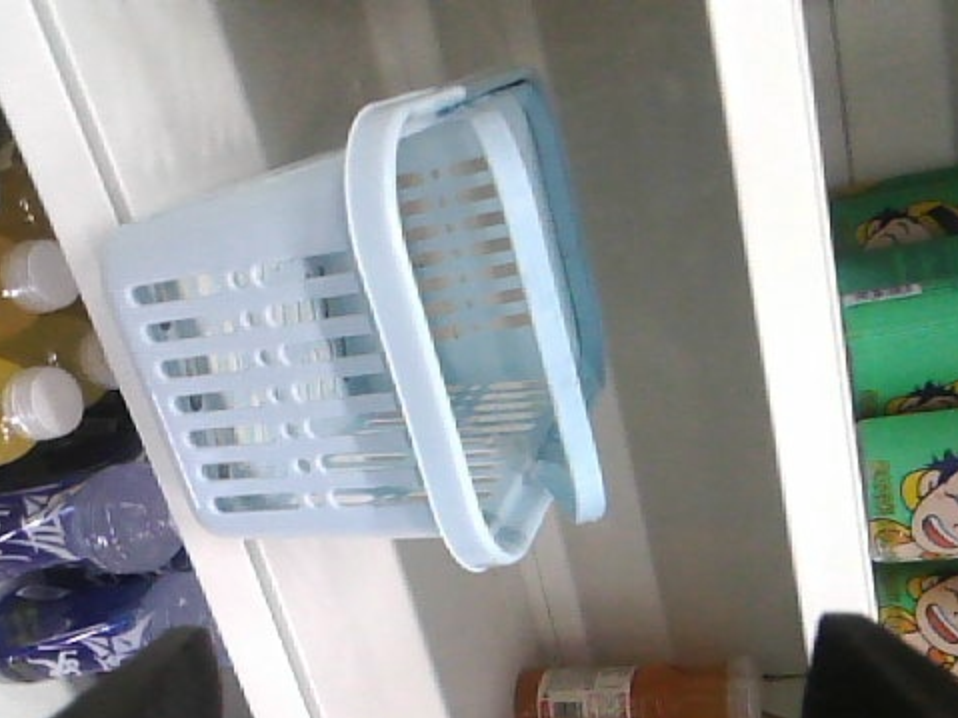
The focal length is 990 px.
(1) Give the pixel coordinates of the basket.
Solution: (279, 383)
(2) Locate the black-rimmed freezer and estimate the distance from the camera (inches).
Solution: No black-rimmed freezer in view, so I can't say.
